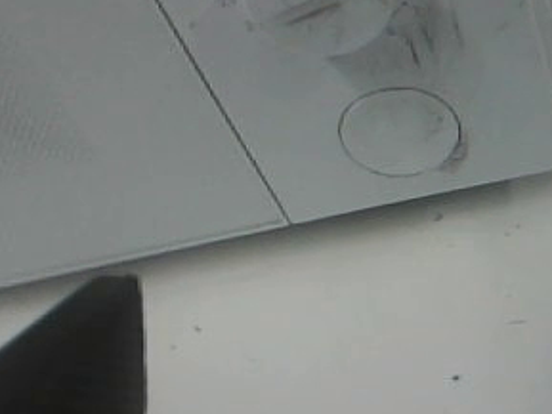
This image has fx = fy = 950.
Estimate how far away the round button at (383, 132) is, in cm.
28.0
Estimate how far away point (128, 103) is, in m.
0.27
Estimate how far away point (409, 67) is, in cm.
26.2
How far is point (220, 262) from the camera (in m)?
0.33
